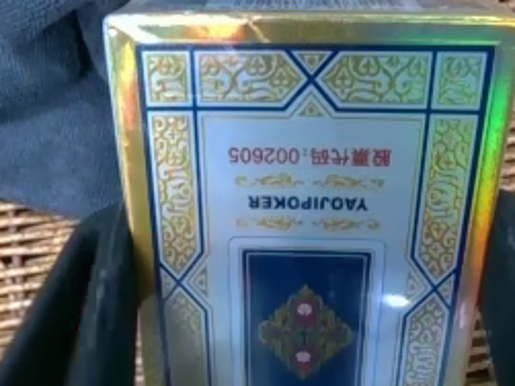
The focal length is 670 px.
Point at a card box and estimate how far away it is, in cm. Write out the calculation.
Position in the image: (304, 241)
Endpoints: (134, 241), (487, 248)
Size in pixels = sqrt((487 - 134)**2 + (248 - 241)**2) = 353 px
Physical size ~ 6.1 cm
Distance from the camera = focal length * physical size / size in pixels = 670 * 6.1 / 353 = 11.6 cm
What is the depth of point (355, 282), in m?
0.118
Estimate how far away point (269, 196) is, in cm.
11.1
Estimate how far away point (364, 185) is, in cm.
10.9
